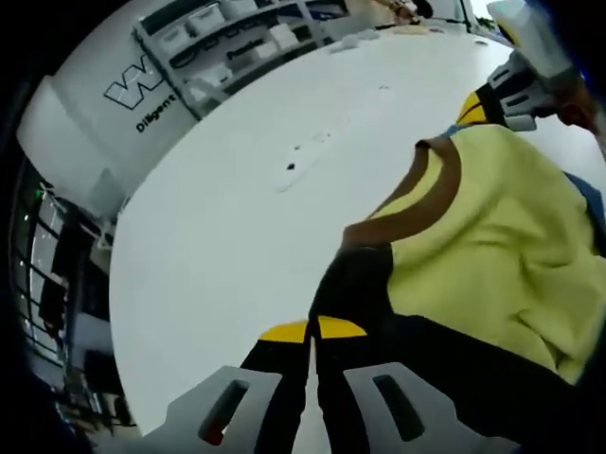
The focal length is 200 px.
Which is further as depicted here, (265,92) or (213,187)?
(265,92)

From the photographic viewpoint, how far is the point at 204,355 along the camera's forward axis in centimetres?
14.7

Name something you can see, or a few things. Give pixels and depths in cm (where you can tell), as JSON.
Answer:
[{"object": "yellow garment", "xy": [493, 245]}, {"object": "white table", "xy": [237, 208], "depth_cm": 22.9}]

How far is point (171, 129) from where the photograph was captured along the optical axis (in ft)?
5.305

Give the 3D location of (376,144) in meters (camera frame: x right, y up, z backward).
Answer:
(0.078, 0.092, -0.202)

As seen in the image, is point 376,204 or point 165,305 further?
point 165,305

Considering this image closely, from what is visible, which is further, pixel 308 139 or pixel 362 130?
pixel 308 139

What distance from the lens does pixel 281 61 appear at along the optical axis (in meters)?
1.831

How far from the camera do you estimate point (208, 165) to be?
0.327 m

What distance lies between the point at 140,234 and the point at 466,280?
0.527m

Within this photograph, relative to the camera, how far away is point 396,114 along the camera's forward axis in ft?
0.718

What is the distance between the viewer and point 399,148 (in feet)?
0.618

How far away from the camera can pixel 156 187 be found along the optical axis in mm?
419

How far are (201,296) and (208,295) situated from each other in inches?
0.49

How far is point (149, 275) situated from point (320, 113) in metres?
0.378

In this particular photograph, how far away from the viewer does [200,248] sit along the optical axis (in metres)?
0.221

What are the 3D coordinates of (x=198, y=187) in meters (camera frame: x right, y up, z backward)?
(-0.184, 0.066, -0.301)

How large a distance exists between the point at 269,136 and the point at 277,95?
204mm
